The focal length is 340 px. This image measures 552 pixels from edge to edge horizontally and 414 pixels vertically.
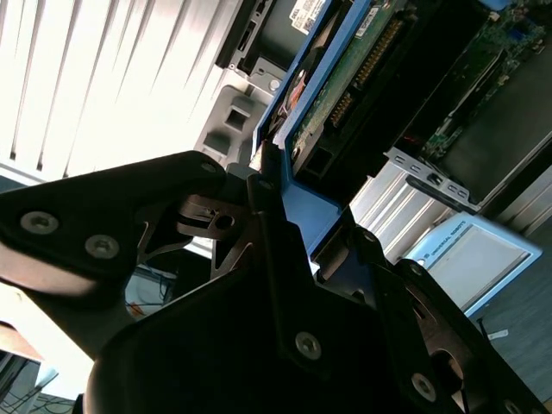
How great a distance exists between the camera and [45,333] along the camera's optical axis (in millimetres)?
66

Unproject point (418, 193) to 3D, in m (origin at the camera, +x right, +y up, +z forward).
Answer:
(0.245, 0.019, 0.580)

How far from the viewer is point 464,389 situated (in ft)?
0.300

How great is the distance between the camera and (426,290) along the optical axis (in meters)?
0.112

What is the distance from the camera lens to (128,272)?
0.069 meters

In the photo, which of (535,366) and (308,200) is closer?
(308,200)

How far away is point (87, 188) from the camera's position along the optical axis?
0.080 meters

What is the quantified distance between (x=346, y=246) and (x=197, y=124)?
0.433 meters

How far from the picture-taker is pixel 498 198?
38.9 cm

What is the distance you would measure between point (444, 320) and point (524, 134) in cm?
38.9

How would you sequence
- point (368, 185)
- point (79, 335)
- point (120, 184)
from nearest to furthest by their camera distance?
point (79, 335)
point (120, 184)
point (368, 185)

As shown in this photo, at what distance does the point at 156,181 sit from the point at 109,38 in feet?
1.492

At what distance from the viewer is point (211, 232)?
0.358ft

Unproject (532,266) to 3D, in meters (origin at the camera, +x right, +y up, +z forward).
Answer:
(1.365, -0.328, 1.789)

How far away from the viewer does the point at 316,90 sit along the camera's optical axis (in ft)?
0.497

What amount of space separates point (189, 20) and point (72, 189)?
1.426 feet

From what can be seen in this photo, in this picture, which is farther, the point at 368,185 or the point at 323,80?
the point at 368,185

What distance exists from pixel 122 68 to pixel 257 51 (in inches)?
10.06

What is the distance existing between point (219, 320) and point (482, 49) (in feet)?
1.610

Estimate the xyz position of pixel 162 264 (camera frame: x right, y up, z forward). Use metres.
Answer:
(-0.504, -0.266, 1.529)

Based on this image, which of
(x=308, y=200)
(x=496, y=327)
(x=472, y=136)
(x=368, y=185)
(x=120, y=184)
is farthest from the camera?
(x=496, y=327)

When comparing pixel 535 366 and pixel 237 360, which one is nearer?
pixel 237 360

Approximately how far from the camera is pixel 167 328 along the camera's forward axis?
2.48 inches
